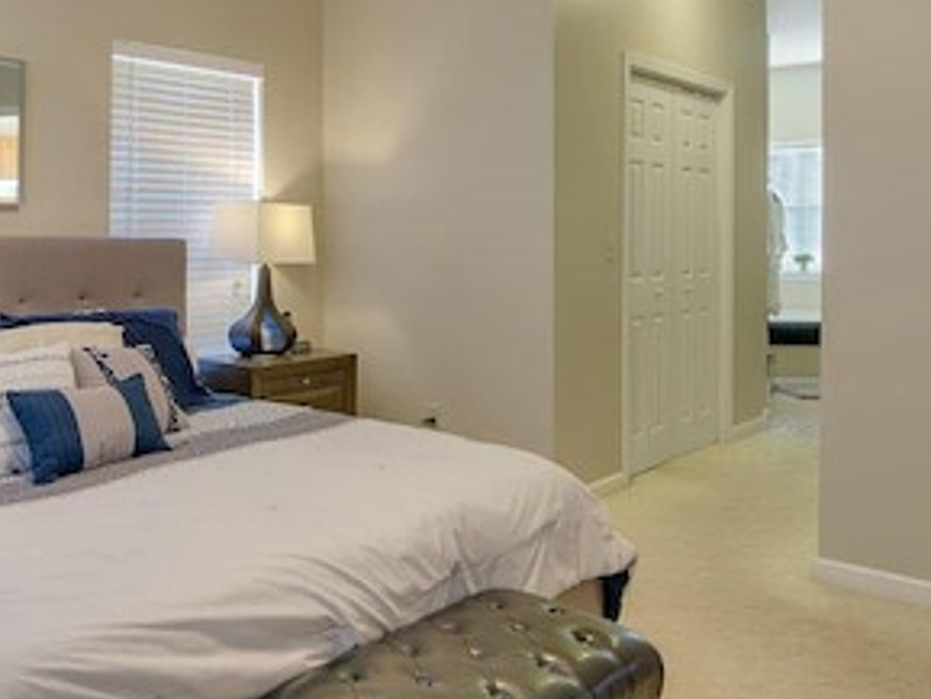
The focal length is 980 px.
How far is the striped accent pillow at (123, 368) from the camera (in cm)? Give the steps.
Edges: (72, 350), (185, 414)
Actual span ~ 40.0 cm
Span in the image = sqrt((185 - 72)**2 + (414 - 350)**2) = 130 px
Distance from the camera = focal length * actual span / span in the image = 980 * 40.0 / 130 = 301.5 cm
